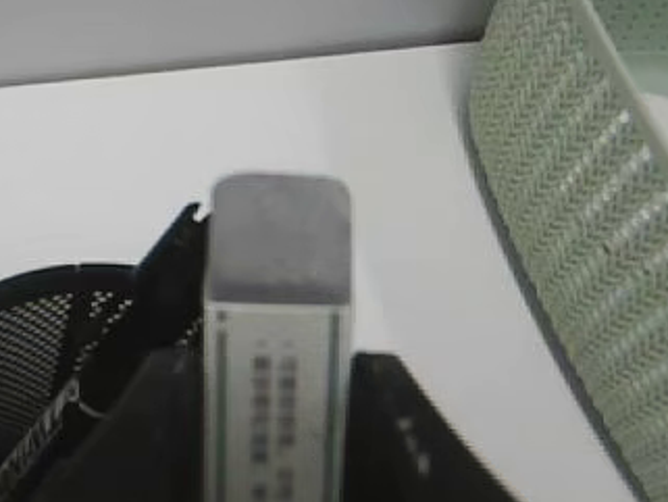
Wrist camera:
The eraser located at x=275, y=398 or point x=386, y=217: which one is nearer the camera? The eraser located at x=275, y=398.
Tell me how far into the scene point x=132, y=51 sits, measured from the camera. 30.9 cm.
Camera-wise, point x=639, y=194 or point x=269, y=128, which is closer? Point x=639, y=194.
